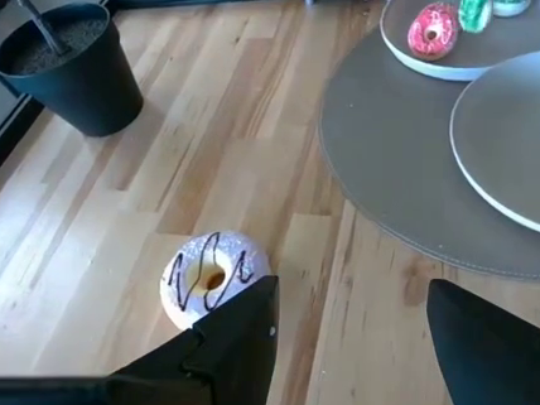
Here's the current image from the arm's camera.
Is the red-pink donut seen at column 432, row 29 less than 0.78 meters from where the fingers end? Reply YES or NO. YES
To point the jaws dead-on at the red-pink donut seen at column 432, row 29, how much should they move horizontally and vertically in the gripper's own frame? 0.104 meters to the right, 0.108 meters up
